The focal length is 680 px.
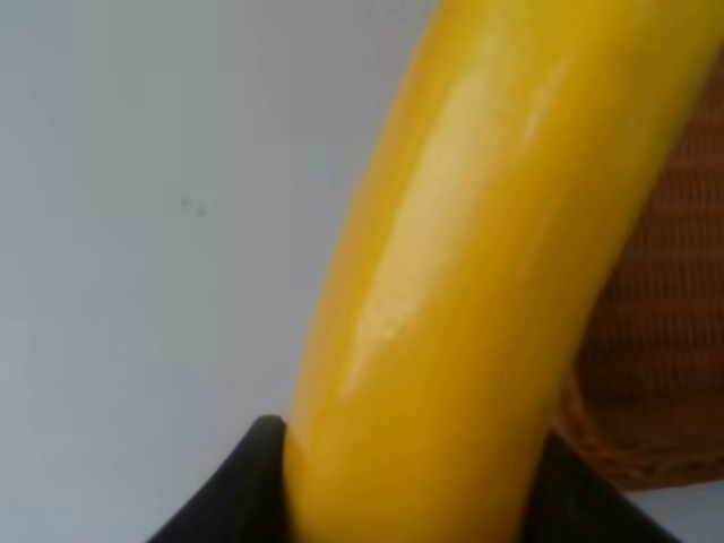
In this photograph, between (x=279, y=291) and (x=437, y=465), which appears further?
(x=279, y=291)

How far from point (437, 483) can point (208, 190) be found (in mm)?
259

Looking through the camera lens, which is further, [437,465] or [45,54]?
[45,54]

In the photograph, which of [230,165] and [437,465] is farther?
[230,165]

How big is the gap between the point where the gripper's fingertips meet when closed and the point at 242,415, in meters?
0.188

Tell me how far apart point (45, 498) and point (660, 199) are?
0.306 metres

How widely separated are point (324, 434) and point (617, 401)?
264mm

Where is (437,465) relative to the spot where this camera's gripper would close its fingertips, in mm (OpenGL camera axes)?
(4, 9, 48)

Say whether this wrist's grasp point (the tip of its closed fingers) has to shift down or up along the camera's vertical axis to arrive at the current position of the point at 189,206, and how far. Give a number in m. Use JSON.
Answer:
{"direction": "up", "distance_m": 0.061}

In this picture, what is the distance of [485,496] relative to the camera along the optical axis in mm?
80

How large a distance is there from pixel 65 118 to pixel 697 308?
1.000 feet

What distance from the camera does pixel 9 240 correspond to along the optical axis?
294mm

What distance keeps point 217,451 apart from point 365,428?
23.5 centimetres

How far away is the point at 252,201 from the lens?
31.8 cm

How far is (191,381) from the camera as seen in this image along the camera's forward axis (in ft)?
0.978

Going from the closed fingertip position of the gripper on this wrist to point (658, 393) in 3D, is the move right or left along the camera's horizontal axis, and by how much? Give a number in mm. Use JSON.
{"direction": "right", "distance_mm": 130}

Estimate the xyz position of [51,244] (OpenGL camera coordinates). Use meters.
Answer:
(-0.136, 0.013, -0.297)

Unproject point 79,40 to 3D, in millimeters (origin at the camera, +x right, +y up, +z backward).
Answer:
(-131, 107, -315)

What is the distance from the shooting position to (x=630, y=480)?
0.257m

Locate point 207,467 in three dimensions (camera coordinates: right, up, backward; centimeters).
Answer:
(-6.8, -8.1, -29.3)

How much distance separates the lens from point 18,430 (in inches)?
11.09

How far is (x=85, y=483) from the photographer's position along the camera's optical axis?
283mm

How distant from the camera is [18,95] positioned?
305mm

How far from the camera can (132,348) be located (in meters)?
0.296

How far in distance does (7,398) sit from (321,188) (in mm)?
161
